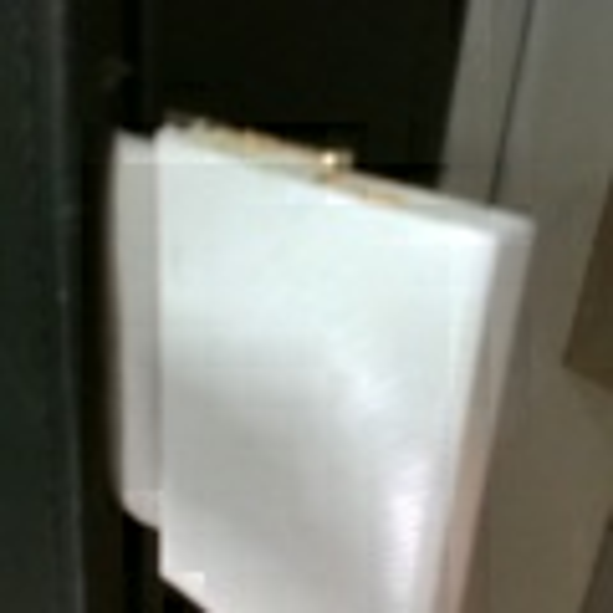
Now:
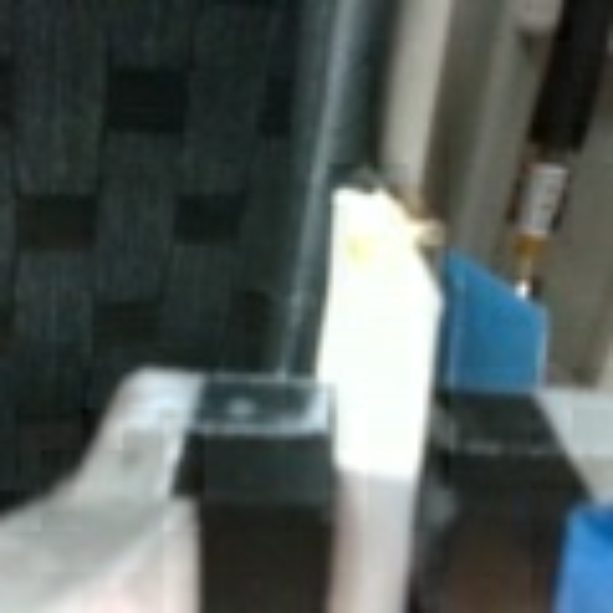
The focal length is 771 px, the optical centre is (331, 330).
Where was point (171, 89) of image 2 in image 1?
out of view
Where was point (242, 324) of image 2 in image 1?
out of view
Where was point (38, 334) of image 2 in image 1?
out of view
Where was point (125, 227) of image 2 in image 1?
out of view
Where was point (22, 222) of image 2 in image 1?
out of view
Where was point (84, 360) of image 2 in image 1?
out of view
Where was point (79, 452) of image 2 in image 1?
out of view
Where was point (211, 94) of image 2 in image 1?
out of view
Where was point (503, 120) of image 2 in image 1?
out of view
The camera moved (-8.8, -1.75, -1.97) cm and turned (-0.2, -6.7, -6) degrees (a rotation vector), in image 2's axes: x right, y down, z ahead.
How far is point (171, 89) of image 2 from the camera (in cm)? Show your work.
Same point in image 1: out of view, so can't triangulate
Estimated depth: about 34.3 cm
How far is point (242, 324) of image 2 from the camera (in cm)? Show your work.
Same point in image 1: out of view, so can't triangulate
Estimated depth: about 42.8 cm
